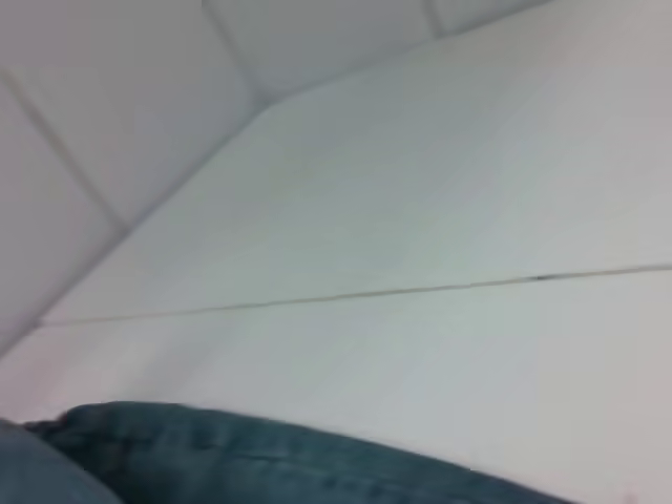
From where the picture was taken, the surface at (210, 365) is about 0.519 m away.
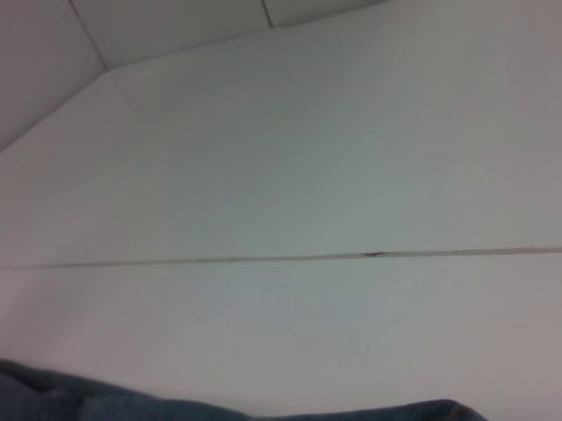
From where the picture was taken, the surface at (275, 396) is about 0.282 m away.
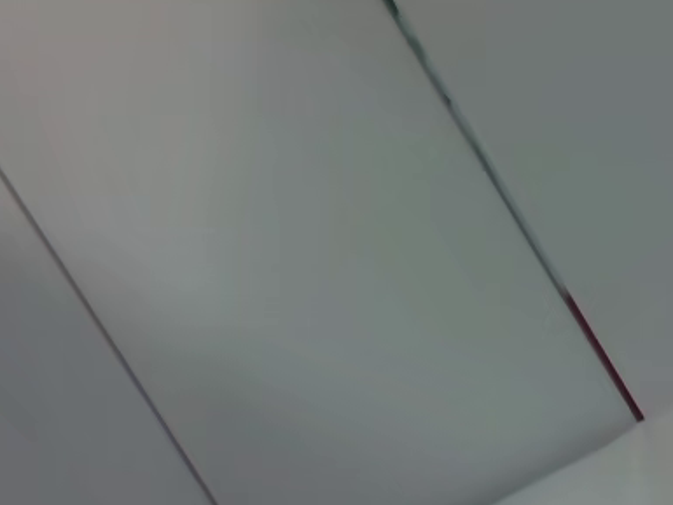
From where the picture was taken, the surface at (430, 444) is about 0.954 m away.
